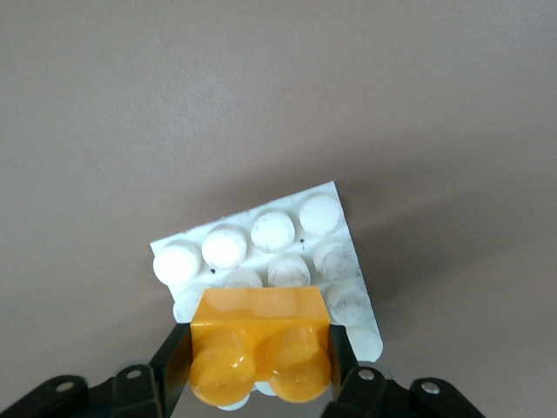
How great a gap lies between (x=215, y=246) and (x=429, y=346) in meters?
0.18

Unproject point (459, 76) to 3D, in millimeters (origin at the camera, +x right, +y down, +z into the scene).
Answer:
(116, -89, 218)

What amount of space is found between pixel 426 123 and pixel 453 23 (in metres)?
0.06

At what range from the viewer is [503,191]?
0.768ft

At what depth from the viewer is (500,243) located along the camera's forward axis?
24.1 cm

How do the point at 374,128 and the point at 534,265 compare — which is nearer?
the point at 374,128

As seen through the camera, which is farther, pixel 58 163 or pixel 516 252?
pixel 516 252

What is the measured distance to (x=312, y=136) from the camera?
21.9 centimetres

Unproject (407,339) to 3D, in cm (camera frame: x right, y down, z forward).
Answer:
(9.5, 9.5, 25.1)

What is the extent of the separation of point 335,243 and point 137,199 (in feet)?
0.43

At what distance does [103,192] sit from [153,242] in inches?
1.80

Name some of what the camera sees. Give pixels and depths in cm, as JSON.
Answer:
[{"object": "yellow block", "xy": [258, 344], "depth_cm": 14.7}]

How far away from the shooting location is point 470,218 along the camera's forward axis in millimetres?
236

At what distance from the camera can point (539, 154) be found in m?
0.23

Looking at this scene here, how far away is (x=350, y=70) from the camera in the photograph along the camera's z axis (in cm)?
21.3

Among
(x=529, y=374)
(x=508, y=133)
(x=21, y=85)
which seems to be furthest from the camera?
(x=529, y=374)

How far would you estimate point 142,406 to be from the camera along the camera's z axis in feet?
0.29

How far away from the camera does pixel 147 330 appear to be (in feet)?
0.78
